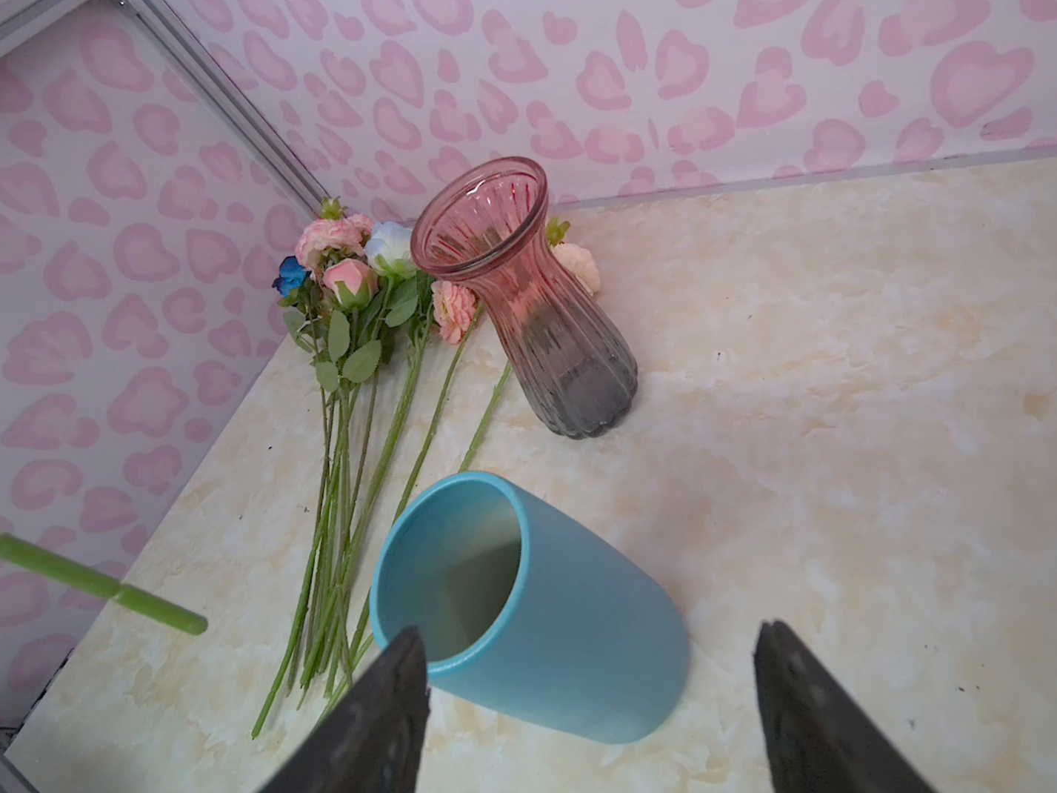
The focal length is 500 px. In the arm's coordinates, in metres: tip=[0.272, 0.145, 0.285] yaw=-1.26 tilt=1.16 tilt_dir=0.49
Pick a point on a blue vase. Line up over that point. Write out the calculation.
Blue vase: pixel (535, 615)
Going straight down, the gripper lands at: (753, 740)
Gap right in the picture ≈ -0.048 m
Gap up in the picture ≈ 0.026 m
Picture right, in the arm's axes = (cos(yaw), sin(yaw)) = (cos(-1.26), sin(-1.26)) = (0.306, -0.952)
Picture up, in the arm's axes = (-sin(yaw), cos(yaw)) = (0.952, 0.306)
Move = gap right × picture right + gap up × picture up = -0.048 × (0.306, -0.952) + 0.026 × (0.952, 0.306) = (0.010, 0.054) m
Goal = tip + move = (0.272, 0.145) + (0.010, 0.054) = (0.282, 0.199) m
Distance to move = √(0.010² + 0.054²) = 0.055 m
Lined up before the move (within 0.02 m)? 0.055 ≥ 0.02, so no
